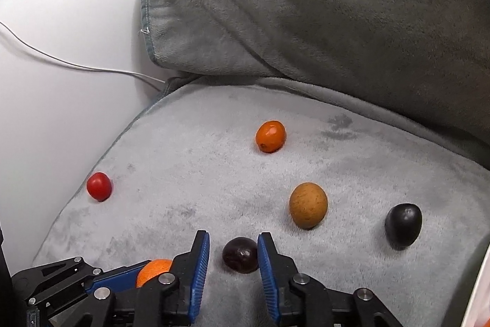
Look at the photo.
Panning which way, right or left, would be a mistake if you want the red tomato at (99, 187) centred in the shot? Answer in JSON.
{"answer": "right"}
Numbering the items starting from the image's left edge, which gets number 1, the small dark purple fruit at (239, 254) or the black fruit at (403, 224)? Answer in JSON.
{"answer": "the small dark purple fruit"}
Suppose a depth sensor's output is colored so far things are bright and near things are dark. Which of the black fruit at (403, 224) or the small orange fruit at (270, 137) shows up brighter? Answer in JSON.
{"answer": "the small orange fruit"}
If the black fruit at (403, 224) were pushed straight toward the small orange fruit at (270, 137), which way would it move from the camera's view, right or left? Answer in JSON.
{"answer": "left"}
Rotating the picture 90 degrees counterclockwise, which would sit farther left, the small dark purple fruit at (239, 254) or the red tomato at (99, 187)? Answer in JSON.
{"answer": "the red tomato"}
